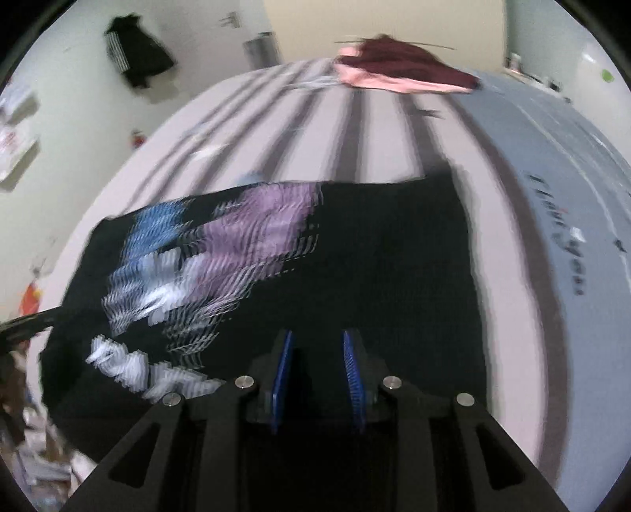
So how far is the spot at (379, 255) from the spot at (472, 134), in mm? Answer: 359 mm
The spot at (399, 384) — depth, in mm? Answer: 78 mm
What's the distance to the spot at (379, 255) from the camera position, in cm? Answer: 20.0 cm
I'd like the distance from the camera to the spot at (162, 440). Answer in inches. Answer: 1.9 in
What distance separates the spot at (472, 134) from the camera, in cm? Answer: 32.6 cm
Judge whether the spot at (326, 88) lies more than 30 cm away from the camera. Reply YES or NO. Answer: YES
